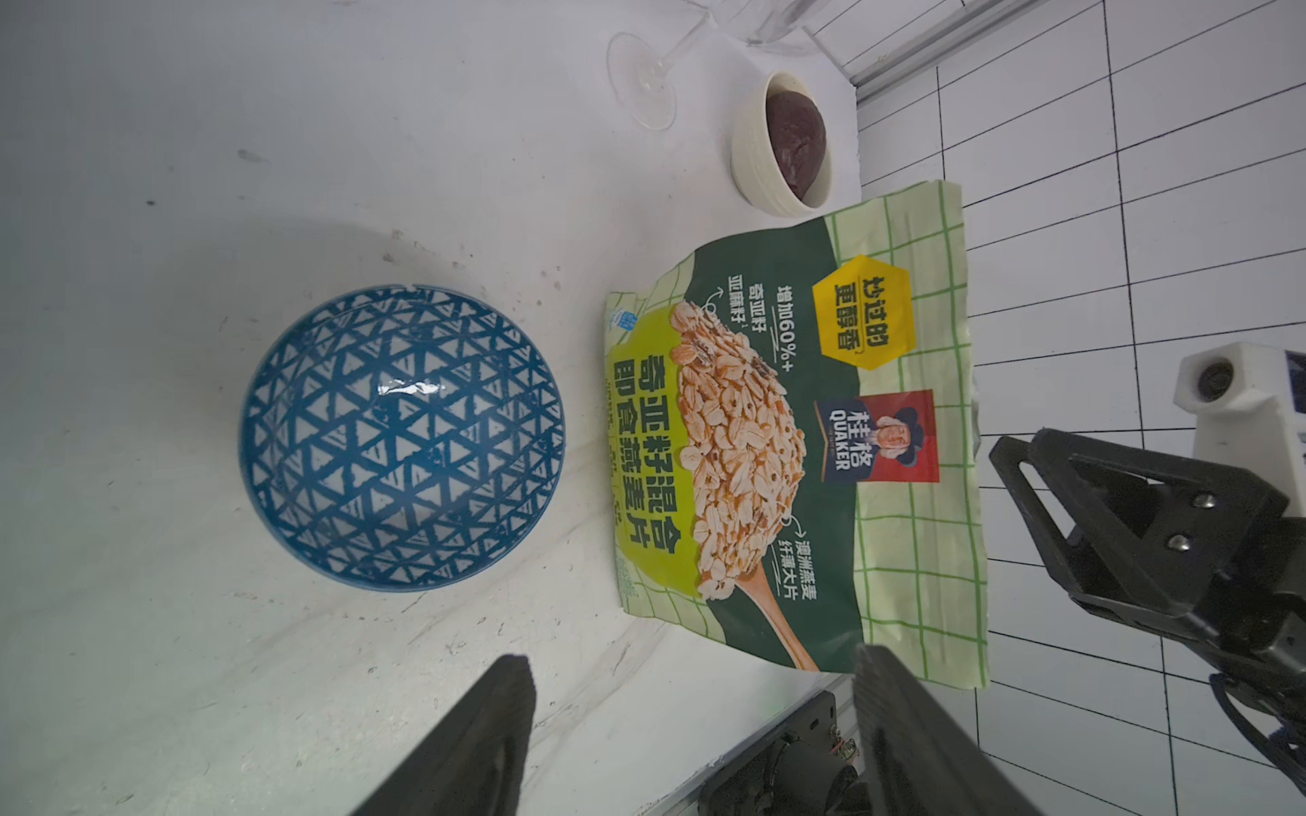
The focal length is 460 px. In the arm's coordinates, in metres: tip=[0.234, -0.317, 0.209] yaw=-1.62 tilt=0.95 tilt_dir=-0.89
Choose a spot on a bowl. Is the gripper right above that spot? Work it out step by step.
Bowl: at (428, 483)
Going straight down, the gripper lands at: (432, 564)
Offset right in the image ≈ -0.003 m
Offset up in the image ≈ 0.031 m
Image right, in the arm's axes = (cos(yaw), sin(yaw)) = (cos(-1.62), sin(-1.62)) = (-0.049, -0.999)
Image up, in the arm's axes = (-sin(yaw), cos(yaw)) = (0.999, -0.049)
Move = offset right × image right + offset up × image up = -0.003 × (-0.049, -0.999) + 0.031 × (0.999, -0.049) = (0.031, 0.001) m
New position = tip + move = (0.234, -0.317) + (0.031, 0.001) = (0.265, -0.316) m
Distance to move = √(0.031² + 0.001²) = 0.031 m
Lined up (within 0.02 m)? 0.031 ≥ 0.02, so no
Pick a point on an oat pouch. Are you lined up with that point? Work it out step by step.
Oat pouch: at (796, 488)
Going straight down, the gripper lands at: (432, 564)
Offset right in the image ≈ 0.138 m
Offset up in the image ≈ 0.026 m
Image right, in the arm's axes = (cos(yaw), sin(yaw)) = (cos(-1.62), sin(-1.62)) = (-0.049, -0.999)
Image up, in the arm's axes = (-sin(yaw), cos(yaw)) = (0.999, -0.049)
Move = offset right × image right + offset up × image up = 0.138 × (-0.049, -0.999) + 0.026 × (0.999, -0.049) = (0.019, -0.139) m
New position = tip + move = (0.234, -0.317) + (0.019, -0.139) = (0.253, -0.456) m
Distance to move = √(0.019² + (-0.139)²) = 0.140 m
Lined up (within 0.02 m)? 0.140 ≥ 0.02, so no
